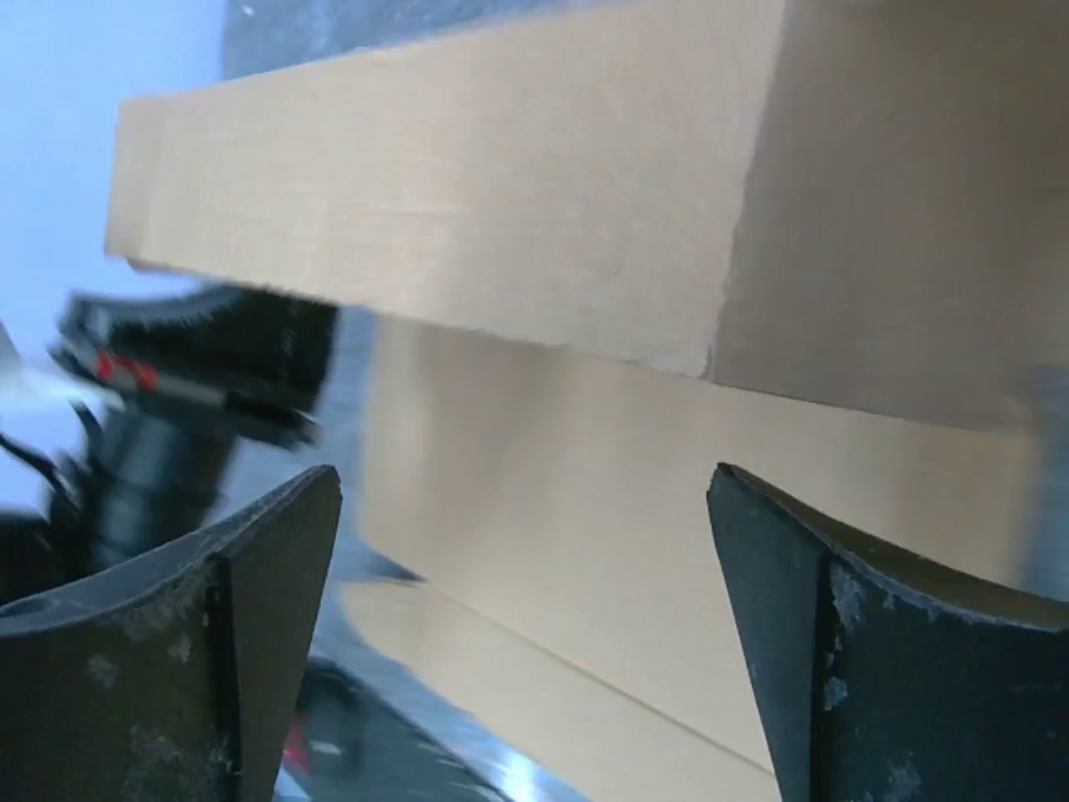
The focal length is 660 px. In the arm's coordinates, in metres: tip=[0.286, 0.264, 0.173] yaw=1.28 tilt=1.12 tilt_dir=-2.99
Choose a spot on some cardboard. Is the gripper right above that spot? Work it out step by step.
Cardboard: at (537, 477)
Spot straight below the gripper: (773, 463)
Error right in the picture ≈ -0.127 m
Error up in the picture ≈ -0.010 m
Picture right, in the arm's axes = (cos(yaw), sin(yaw)) = (cos(1.28), sin(1.28)) = (0.287, 0.958)
Picture up, in the arm's axes = (-sin(yaw), cos(yaw)) = (-0.958, 0.287)
Move = error right × picture right + error up × picture up = -0.127 × (0.287, 0.958) + (-0.010) × (-0.958, 0.287) = (-0.027, -0.125) m
Target = tip + move = (0.286, 0.264) + (-0.027, -0.125) = (0.259, 0.139) m
Distance to move = √((-0.027)² + (-0.125)²) = 0.128 m
Lined up (within 0.02 m)? 0.128 ≥ 0.02, so no
